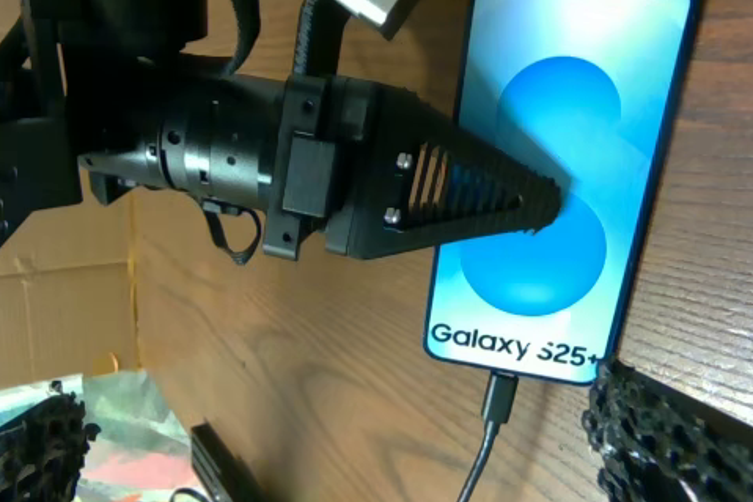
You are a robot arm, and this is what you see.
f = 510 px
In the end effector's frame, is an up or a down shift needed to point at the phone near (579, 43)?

up

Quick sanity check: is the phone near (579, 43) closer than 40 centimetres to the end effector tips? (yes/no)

yes

